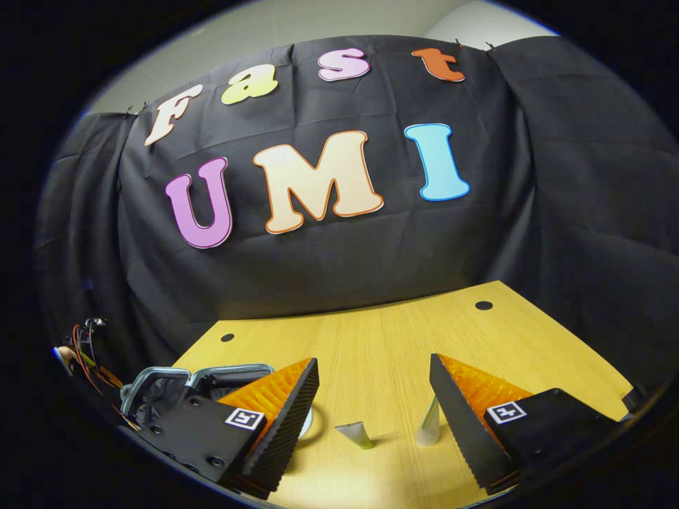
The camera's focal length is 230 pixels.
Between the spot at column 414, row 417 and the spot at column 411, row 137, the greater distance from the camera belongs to the spot at column 411, row 137.
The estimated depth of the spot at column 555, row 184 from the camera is 49.1 centimetres.
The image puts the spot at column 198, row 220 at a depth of 66.5 centimetres.
